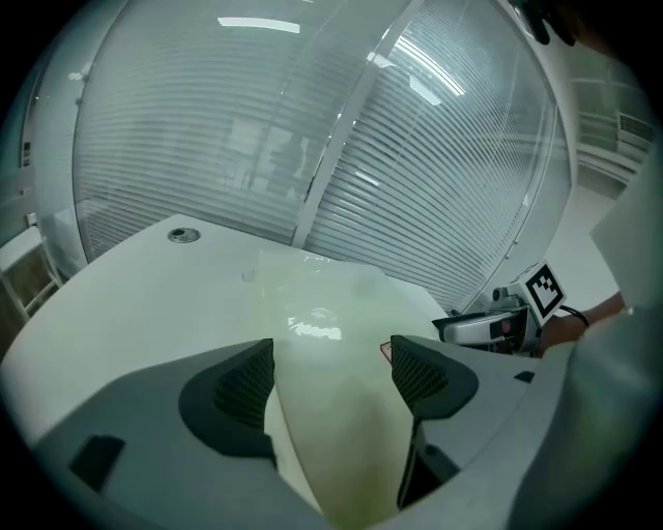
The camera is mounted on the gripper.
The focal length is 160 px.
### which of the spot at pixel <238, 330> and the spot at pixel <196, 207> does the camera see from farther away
the spot at pixel <196, 207>

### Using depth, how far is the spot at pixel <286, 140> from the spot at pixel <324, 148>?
92 millimetres

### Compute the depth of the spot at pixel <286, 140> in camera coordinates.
298 millimetres

